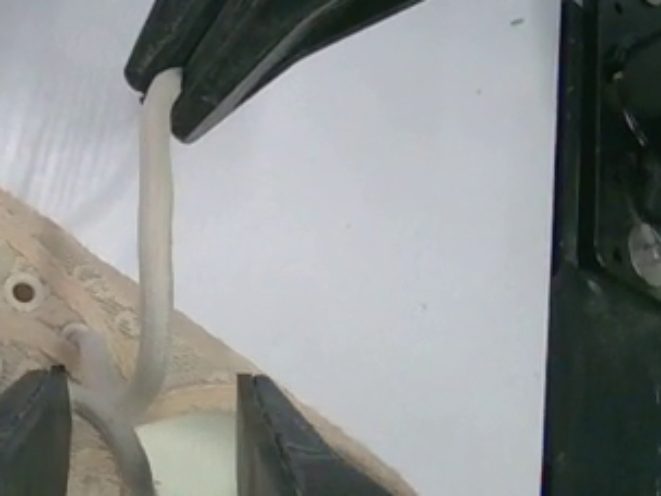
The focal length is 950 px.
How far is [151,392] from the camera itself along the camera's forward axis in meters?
0.192

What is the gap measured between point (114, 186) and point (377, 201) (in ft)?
0.365

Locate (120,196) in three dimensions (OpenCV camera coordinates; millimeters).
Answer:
(-64, -15, 281)

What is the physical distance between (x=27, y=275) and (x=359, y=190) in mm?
176

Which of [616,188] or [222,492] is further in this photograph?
[616,188]

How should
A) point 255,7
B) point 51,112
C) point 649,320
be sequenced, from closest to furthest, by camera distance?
point 255,7
point 51,112
point 649,320

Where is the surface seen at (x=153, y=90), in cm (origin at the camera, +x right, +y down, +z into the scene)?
(-3.3, -2.9, 17.3)

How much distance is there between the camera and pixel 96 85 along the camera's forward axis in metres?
0.286

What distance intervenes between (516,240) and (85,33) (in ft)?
0.657

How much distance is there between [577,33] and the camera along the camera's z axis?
0.479 meters

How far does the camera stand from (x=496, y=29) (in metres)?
0.438

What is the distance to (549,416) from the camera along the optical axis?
0.386 m

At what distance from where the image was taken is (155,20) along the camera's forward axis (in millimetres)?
169

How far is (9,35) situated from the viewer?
0.271 meters

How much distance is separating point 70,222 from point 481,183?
0.627 ft

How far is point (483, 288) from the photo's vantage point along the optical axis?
382mm

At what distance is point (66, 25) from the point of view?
0.936 ft

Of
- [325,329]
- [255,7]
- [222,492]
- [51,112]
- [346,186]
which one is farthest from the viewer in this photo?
[346,186]

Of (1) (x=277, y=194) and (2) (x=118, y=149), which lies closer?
(2) (x=118, y=149)

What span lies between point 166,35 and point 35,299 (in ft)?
0.208

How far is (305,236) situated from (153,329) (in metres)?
0.145

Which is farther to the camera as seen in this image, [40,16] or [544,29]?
[544,29]

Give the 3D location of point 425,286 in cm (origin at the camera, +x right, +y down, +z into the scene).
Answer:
(3.3, 1.4, 36.0)
